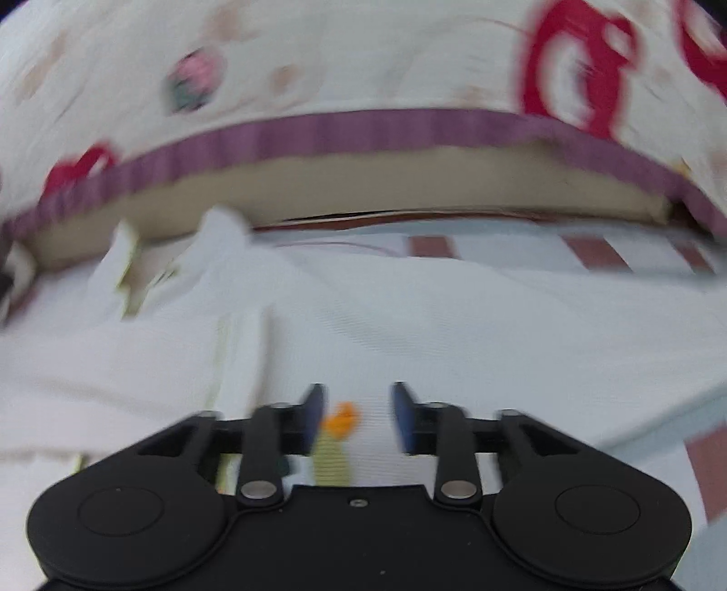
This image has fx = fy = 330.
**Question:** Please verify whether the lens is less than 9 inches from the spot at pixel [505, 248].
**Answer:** no

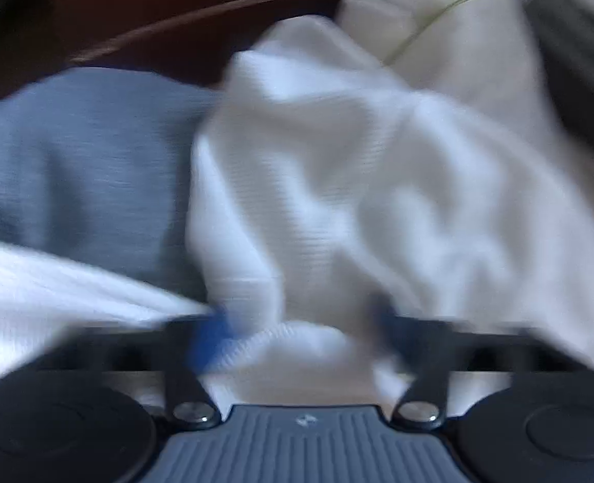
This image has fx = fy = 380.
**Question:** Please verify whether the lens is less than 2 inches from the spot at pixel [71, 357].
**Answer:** no

